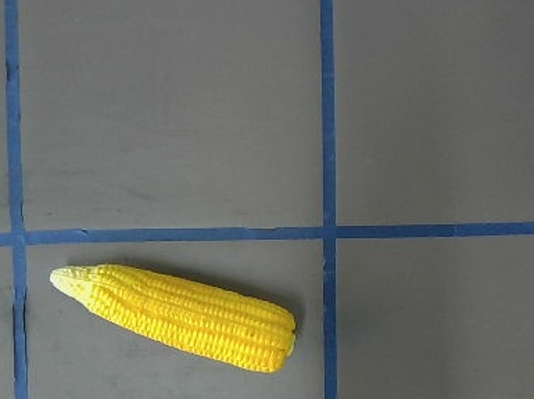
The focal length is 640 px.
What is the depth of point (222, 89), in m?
0.492
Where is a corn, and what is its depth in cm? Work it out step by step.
Pixel: (246, 333)
Opposite edges: (51, 278), (292, 345)
Span in pixels = √((292 - 51)² + (345 - 278)²) = 250 px
Physical span ≈ 18.4 cm
Distance = focal length × physical span / span in pixels = 640 × 18.4 / 250 = 47.1 cm
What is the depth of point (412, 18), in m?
0.493
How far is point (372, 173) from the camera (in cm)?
49.7
